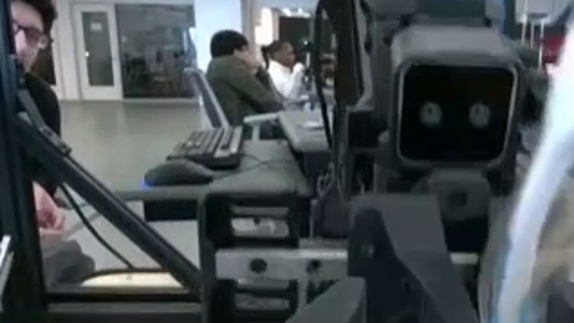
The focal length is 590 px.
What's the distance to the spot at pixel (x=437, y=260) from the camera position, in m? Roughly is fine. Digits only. 0.18
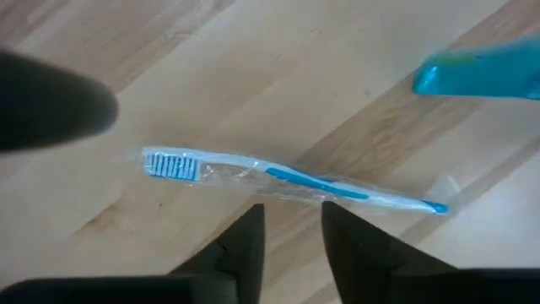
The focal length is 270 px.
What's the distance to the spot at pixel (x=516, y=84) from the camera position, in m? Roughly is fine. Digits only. 0.10
